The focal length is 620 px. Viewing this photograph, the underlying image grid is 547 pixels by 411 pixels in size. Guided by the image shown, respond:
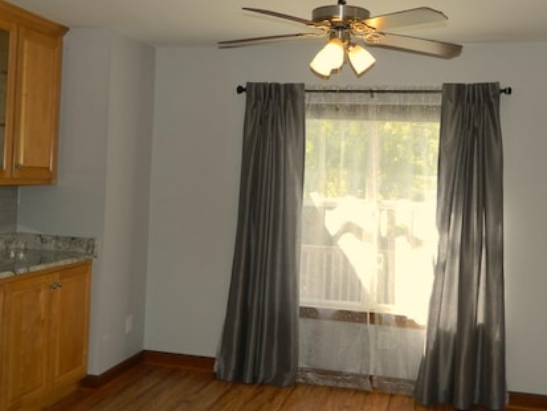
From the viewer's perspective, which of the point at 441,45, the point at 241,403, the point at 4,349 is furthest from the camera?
the point at 241,403

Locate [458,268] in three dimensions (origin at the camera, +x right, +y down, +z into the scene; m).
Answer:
(1.24, 0.42, 4.14)

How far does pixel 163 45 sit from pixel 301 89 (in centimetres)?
114

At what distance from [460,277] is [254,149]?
1675 millimetres

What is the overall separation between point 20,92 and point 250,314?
2152mm

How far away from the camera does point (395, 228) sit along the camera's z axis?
4.35m

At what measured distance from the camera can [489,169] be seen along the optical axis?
4.10 metres

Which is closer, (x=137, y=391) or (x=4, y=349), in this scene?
(x=4, y=349)

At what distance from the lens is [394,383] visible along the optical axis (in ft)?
14.4

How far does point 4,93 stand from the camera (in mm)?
3702

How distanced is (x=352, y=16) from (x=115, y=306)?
2832mm

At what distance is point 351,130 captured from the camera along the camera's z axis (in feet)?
14.4

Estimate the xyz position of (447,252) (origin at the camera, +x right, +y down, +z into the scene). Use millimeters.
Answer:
(1163, 314, 4151)

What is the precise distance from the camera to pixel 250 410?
4021mm

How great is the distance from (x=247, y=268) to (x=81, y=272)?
114 cm

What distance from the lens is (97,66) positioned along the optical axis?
13.8ft

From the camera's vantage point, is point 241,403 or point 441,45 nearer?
point 441,45

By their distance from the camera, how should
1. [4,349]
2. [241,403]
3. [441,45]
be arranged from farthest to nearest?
[241,403] > [4,349] > [441,45]

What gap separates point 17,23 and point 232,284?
2.23m

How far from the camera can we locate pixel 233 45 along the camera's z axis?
115 inches

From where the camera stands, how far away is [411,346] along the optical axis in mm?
4363

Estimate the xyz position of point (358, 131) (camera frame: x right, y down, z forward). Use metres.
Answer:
(0.60, -0.52, 4.37)

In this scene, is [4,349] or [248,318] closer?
[4,349]
